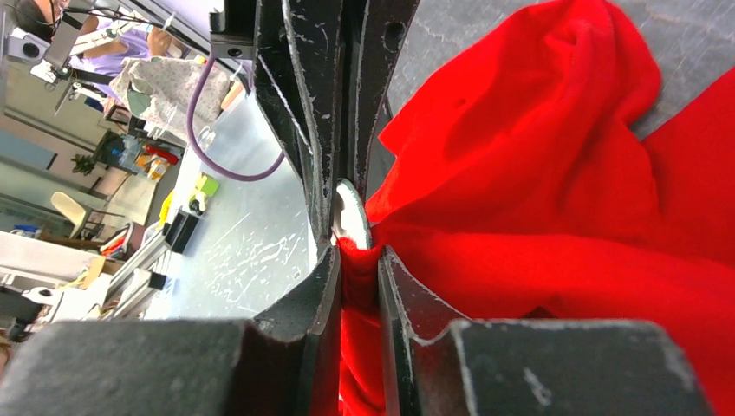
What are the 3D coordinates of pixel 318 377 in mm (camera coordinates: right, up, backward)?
(-8, -27, -61)

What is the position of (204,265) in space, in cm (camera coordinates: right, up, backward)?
(-24.1, -8.4, -56.0)

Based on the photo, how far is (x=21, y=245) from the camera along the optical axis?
2811mm

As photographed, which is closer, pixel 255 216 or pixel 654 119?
pixel 654 119

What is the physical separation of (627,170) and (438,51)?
9.61 inches

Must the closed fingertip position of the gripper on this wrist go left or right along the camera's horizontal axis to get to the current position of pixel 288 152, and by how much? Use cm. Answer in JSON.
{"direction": "left", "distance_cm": 3.2}

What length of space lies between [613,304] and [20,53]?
95.0 centimetres

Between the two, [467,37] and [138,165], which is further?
[138,165]

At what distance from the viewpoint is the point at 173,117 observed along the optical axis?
2.546ft

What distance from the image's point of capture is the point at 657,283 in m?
0.141

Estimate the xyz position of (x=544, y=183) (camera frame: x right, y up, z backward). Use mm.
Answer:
(101, 15, -210)

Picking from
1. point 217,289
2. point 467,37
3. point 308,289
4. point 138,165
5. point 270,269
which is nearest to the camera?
point 308,289

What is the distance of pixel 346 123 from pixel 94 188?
5.464m

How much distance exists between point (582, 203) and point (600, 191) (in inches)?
0.40

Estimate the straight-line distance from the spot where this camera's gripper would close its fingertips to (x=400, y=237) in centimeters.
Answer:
1.8

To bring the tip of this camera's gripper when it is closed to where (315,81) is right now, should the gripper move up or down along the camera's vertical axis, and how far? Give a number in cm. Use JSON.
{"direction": "up", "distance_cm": 5.9}

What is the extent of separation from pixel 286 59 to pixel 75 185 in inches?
214.86

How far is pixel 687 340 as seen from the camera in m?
0.131

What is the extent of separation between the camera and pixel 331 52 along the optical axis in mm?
121

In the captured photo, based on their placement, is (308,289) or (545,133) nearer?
(308,289)

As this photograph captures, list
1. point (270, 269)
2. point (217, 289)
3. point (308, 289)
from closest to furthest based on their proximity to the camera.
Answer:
point (308, 289) < point (270, 269) < point (217, 289)

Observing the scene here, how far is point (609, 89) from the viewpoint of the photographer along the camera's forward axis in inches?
8.44

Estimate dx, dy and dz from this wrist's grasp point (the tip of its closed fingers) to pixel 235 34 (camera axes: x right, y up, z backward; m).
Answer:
(-0.054, 0.091, -0.008)

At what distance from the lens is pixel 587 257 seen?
5.96 inches

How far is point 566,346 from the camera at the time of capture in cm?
3.3

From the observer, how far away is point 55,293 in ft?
2.539

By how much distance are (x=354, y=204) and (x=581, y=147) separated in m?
0.150
